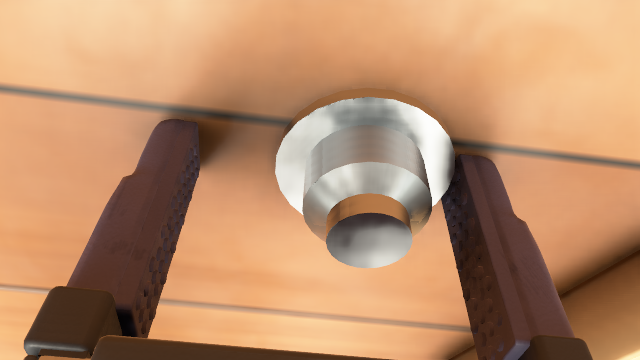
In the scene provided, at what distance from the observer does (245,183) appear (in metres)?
0.137

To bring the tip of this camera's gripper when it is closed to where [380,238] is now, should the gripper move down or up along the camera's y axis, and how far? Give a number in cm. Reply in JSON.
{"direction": "down", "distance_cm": 1.9}

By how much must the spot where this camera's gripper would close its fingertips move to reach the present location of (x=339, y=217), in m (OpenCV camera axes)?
(0.003, 0.014, -0.024)

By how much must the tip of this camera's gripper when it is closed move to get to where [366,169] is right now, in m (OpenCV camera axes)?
(0.009, 0.003, -0.023)

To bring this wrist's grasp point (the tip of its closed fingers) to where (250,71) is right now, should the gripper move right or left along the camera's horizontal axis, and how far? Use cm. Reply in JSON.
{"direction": "left", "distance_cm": 1.8}

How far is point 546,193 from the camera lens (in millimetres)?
137

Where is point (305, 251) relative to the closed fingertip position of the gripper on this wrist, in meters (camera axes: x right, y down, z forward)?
(-0.007, 0.029, 0.027)

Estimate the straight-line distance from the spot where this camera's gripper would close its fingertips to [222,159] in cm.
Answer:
2.9

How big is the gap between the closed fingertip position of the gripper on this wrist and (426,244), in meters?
0.048

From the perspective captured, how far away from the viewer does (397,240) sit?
4.31 inches

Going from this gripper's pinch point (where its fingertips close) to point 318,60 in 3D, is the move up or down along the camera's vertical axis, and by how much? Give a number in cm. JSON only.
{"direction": "up", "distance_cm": 2.2}

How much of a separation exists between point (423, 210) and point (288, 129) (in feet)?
0.128

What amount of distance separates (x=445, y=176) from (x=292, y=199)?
4.3 cm

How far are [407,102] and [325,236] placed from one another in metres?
0.039

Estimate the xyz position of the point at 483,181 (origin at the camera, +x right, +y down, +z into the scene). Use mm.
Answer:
(41, 0, 118)

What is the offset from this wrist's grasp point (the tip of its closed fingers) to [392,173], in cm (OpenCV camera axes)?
(1.5, 0.4, -2.3)

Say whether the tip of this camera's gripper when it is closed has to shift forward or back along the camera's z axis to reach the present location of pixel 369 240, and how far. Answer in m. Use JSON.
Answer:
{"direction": "back", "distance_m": 0.021}

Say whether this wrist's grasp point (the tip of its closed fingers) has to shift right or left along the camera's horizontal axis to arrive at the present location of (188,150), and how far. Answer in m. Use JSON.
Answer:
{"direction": "left", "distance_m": 0.033}

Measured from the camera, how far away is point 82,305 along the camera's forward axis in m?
0.077

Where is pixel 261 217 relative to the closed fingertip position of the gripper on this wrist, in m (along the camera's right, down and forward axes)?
(-0.020, 0.017, 0.016)
